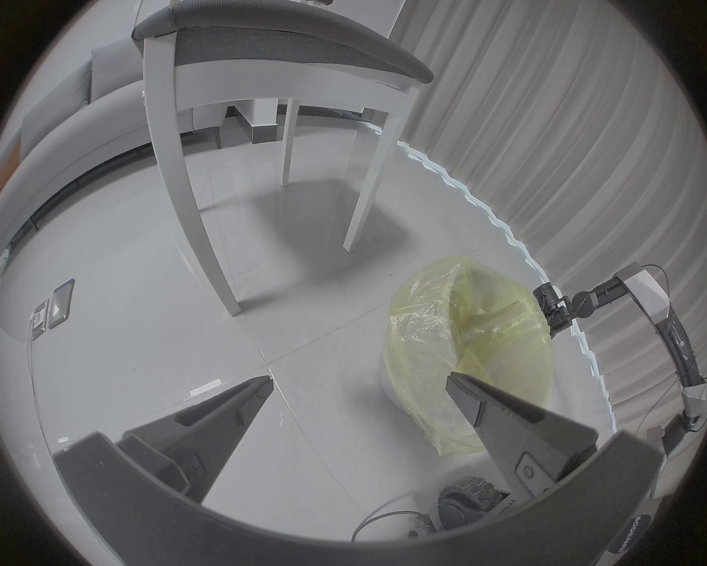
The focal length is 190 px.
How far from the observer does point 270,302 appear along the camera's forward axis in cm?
38.7

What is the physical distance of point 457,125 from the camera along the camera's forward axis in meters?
1.03

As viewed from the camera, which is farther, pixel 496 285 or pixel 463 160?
pixel 463 160

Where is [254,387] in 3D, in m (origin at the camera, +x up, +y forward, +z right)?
(-0.049, 0.077, -0.048)

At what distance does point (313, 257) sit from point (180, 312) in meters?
0.34

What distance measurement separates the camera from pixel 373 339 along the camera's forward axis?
1.346ft

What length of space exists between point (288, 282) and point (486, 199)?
143.2 centimetres

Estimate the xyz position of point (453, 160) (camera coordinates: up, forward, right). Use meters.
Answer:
(0.931, 1.183, 0.741)

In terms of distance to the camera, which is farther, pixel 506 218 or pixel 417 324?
pixel 506 218

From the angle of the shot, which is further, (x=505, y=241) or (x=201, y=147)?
(x=505, y=241)

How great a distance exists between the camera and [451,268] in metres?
0.21

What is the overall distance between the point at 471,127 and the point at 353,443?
1768mm

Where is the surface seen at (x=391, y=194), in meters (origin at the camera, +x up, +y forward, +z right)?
(0.410, 0.815, 0.164)

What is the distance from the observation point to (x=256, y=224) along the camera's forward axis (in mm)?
494

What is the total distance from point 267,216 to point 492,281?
57.7 cm

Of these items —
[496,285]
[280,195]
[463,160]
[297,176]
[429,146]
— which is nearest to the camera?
[496,285]

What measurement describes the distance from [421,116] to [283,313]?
178.5 centimetres

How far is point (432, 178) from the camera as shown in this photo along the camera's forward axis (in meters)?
1.16

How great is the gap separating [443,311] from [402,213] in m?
0.64

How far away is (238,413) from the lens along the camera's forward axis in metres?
0.06

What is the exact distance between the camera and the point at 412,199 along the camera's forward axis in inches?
33.33

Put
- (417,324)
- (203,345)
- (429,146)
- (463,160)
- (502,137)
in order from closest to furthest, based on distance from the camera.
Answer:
1. (417,324)
2. (203,345)
3. (502,137)
4. (463,160)
5. (429,146)

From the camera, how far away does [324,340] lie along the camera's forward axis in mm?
378
